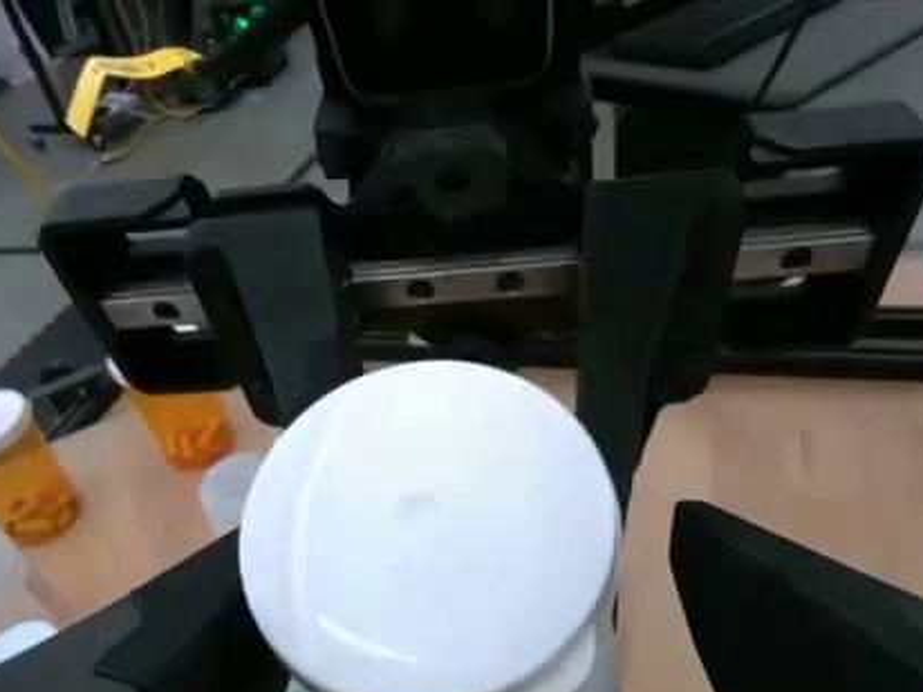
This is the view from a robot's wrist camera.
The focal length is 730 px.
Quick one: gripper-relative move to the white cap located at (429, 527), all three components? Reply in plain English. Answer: The fingertips need to go 0.4 inches left, 0.7 inches up and 1.1 inches back.
